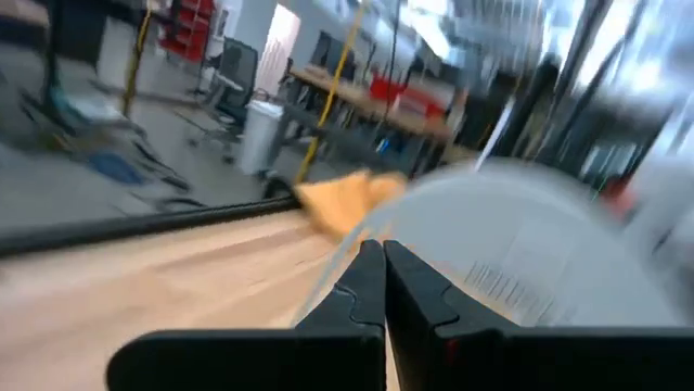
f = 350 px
The z-distance from the camera to pixel <195, 163> is 9 ft.
Measured from the camera, pixel <275, 139> sits behind pixel <116, 262> by 9 ft.
Of pixel <56, 73> and pixel <115, 304>, nearest the camera position is pixel <115, 304>.
In this image, the depth of pixel <16, 97> is roughly 8 ft.
The distance from the camera to pixel <82, 114> is 7 ft.
